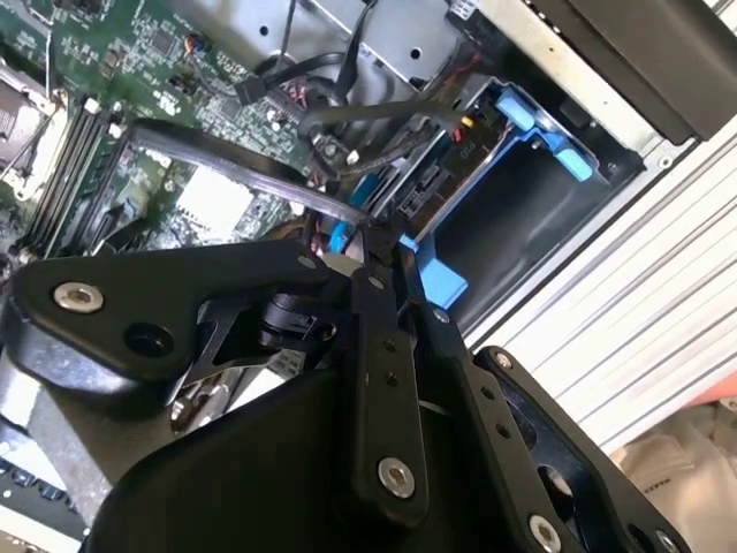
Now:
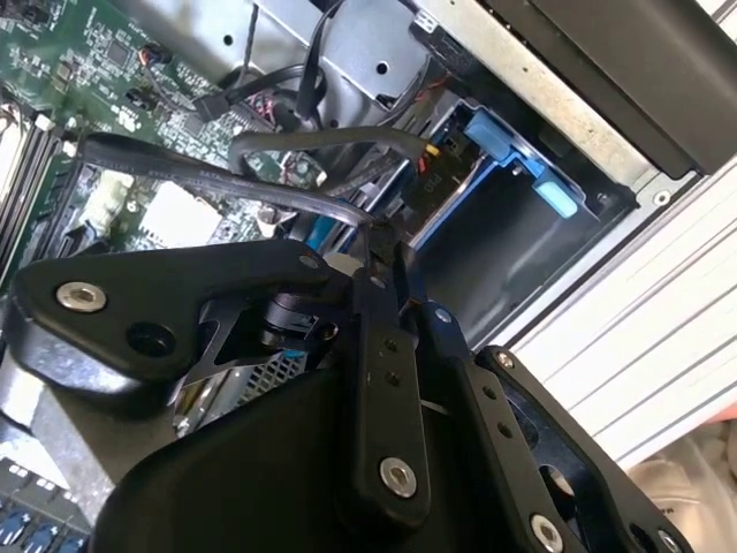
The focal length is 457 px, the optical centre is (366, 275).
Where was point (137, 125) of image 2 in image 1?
[177, 109]
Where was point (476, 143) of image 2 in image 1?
[505, 115]
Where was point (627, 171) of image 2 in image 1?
[636, 138]
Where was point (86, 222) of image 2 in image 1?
[127, 201]
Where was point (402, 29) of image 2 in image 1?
[438, 17]
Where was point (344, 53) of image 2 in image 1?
[382, 40]
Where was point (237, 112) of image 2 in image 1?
[272, 97]
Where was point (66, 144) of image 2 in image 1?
[112, 126]
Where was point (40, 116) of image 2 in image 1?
[90, 100]
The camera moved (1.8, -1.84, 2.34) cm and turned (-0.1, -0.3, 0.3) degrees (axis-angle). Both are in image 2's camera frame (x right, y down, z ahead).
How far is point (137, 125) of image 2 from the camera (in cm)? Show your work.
Match in image 1: (177, 109)
Lens distortion: small
Corrected for the turn = (177, 109) rotated by (0.1, 0.3, -0.3) degrees = (179, 109)
Shift in x = 179 - 137 = 42 px
Pixels from centre = 179 - 366 = -187 px
Depth = (focal length * move right - pixels from centre * move ahead) / shift = (457 * 1.8 - (-187) * 2.34) / 42 = (822.6 - (-437.58)) / 42 = 1260.18 / 42 = 30.0 cm
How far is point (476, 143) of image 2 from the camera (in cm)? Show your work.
Match in image 1: (505, 115)
Lens distortion: small
Corrected for the turn = (505, 115) rotated by (0.1, 0.3, -0.3) degrees = (507, 113)
Shift in x = 507 - 476 = 31 px
Pixels from centre = 507 - 366 = 141 px
Depth = (focal length * move right - pixels from centre * move ahead) / shift = (457 * 1.8 - 141 * 2.34) / 31 = (822.6 - 329.94) / 31 = 492.66 / 31 = 15.9 cm
